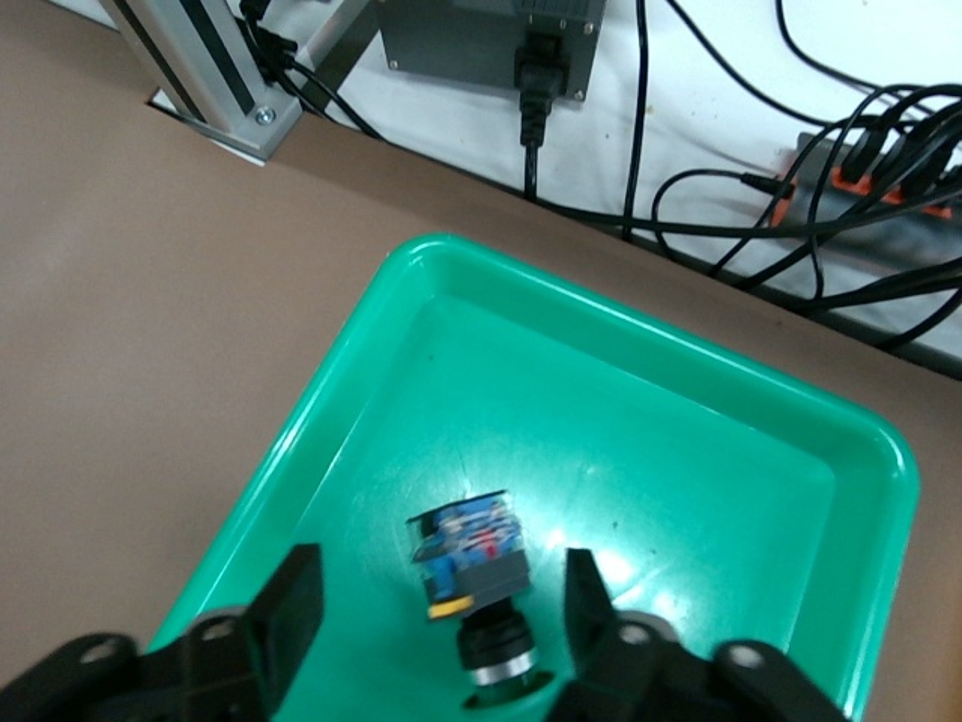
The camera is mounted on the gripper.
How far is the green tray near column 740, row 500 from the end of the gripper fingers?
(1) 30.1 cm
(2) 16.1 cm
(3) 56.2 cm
(2)
